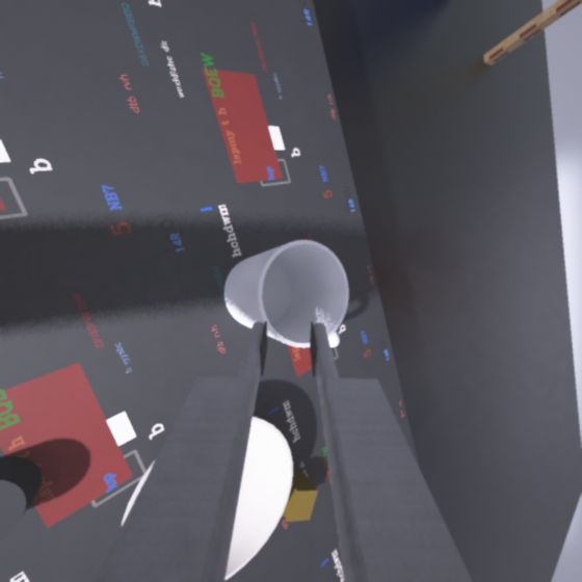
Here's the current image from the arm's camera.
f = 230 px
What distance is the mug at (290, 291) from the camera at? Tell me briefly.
292 mm from the camera.

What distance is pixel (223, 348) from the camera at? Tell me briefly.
256 mm from the camera.

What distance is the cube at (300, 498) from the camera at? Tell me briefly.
268 mm from the camera.

